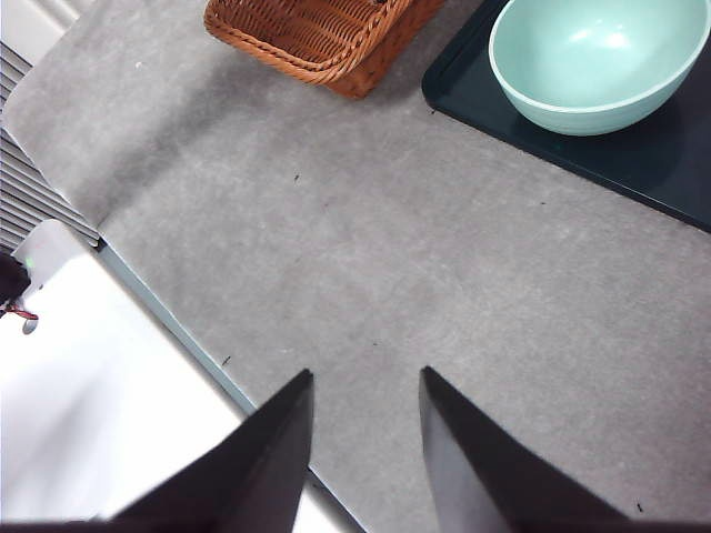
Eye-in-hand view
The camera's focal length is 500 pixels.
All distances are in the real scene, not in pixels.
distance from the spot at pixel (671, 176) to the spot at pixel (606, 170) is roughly 0.036 meters
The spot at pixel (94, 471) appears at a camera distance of 0.375 meters.
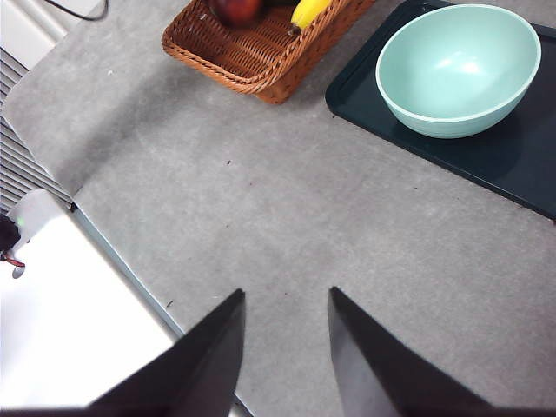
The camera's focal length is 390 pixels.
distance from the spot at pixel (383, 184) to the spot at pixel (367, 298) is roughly 0.103 meters
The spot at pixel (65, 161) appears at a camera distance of 0.531 meters.
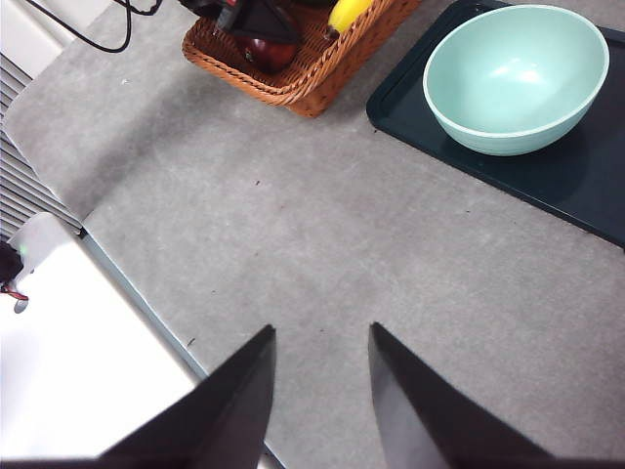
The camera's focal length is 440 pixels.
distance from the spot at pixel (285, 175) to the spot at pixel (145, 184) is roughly 0.172 meters
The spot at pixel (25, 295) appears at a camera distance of 0.470 meters.
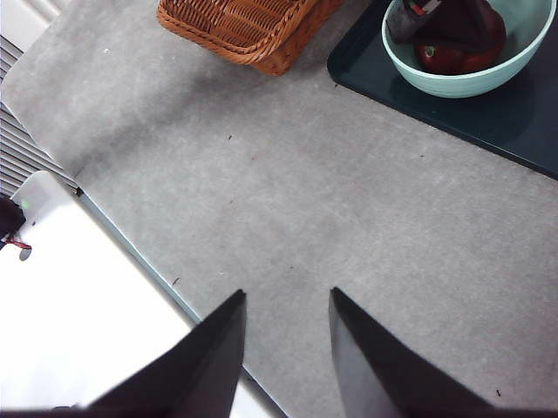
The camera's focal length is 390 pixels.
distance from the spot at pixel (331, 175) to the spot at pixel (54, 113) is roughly 0.441 meters
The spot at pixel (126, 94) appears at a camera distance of 0.516 meters.
